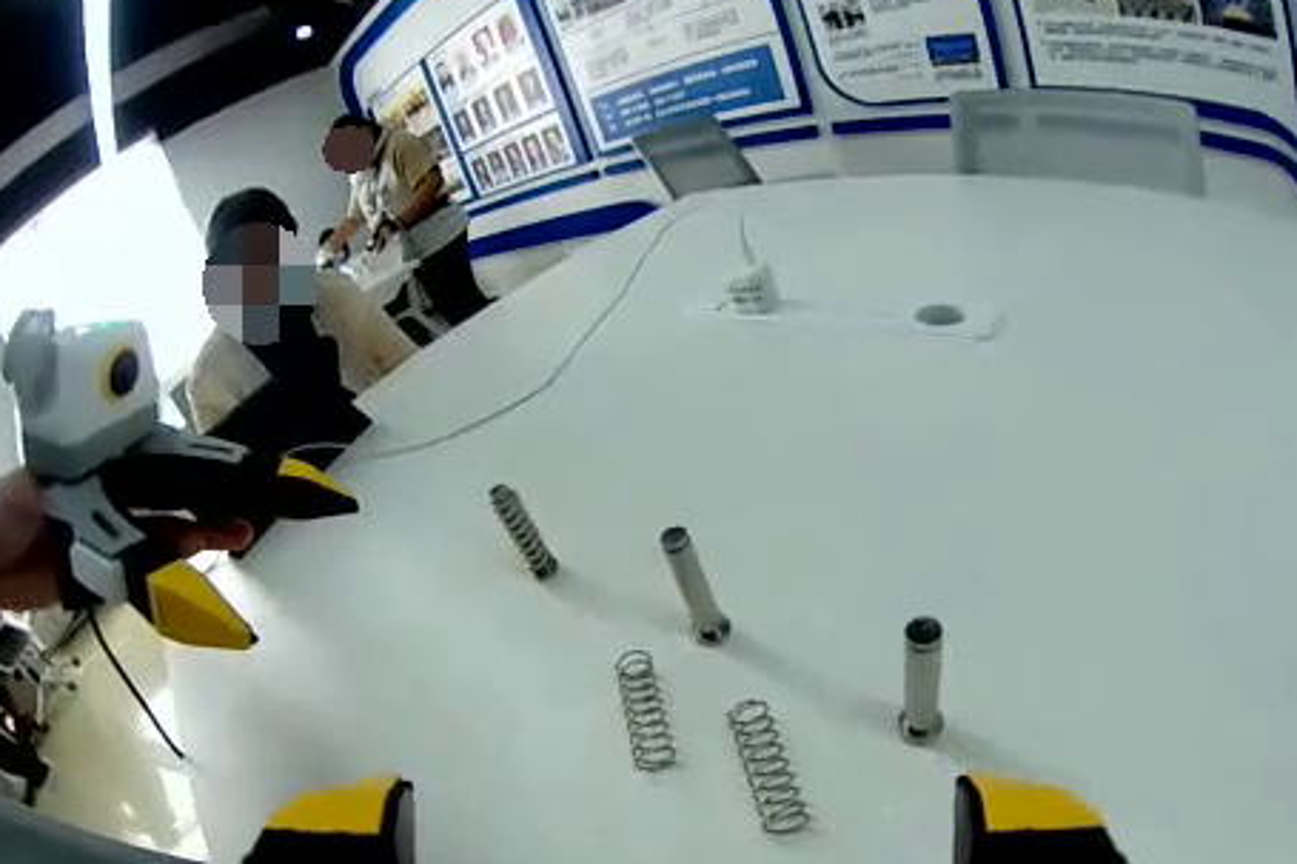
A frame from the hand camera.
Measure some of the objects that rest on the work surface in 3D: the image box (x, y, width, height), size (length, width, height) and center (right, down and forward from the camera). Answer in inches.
metal cylindrical pin: [898, 616, 46, 128], [0.5, 0.4, 2.3], [3.4, 3.1, 6.4] in
metal cylindrical pin: [661, 528, 72, 116], [0.5, 0.3, 2.2], [0.8, 2.5, 9.2] in

